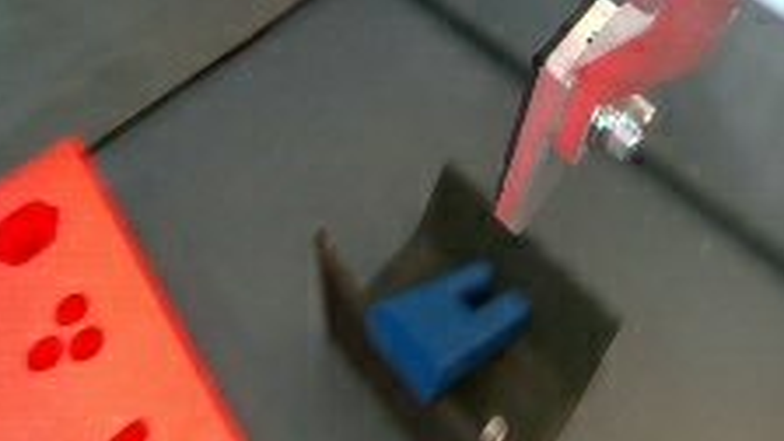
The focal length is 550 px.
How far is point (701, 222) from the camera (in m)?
0.356
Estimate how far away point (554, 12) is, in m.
0.416
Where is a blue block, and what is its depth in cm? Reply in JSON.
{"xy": [435, 334], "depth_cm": 24.7}
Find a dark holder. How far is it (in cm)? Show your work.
Position in the image: (544, 386)
Opposite edges: (385, 400), (558, 269)
Span in pixels = √((558 − 385)² + (400 − 269)²) = 217 px
Real span ≈ 10.9 cm
Depth = focal length × real span / span in pixels = 550 × 10.9 / 217 = 27.6 cm
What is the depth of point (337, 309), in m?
0.289
